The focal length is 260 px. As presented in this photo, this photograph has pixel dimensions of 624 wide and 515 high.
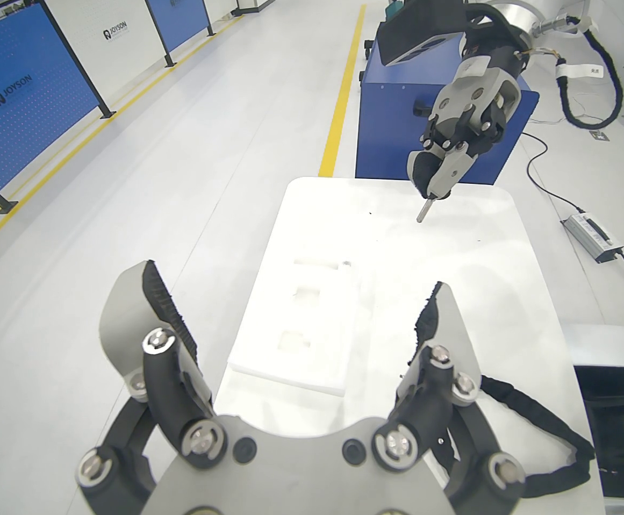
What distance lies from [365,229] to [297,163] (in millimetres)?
1379

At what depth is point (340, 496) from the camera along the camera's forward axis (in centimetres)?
5.0

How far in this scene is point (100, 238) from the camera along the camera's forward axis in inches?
61.45

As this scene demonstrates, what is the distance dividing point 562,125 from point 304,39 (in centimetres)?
332.3

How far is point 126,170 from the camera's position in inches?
79.09

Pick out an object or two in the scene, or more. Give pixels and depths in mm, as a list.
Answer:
- grey metal base plate (294, 481): 52 mm

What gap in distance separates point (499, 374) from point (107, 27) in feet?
13.874

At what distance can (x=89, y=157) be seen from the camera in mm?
2208

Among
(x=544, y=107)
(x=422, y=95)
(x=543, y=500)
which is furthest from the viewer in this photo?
(x=544, y=107)

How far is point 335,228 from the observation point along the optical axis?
0.647 meters

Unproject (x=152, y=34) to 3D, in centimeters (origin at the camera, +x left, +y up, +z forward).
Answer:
(205.5, 289.6, 314.1)

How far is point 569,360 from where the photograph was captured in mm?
420

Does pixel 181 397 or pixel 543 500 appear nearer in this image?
pixel 181 397

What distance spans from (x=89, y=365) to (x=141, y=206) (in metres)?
1.072

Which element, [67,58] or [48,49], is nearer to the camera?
[48,49]

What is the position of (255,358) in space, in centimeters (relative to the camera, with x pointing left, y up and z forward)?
(9.7, -17.1, 42.4)

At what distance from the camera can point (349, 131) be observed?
2.073 metres

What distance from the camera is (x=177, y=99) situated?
2.790m
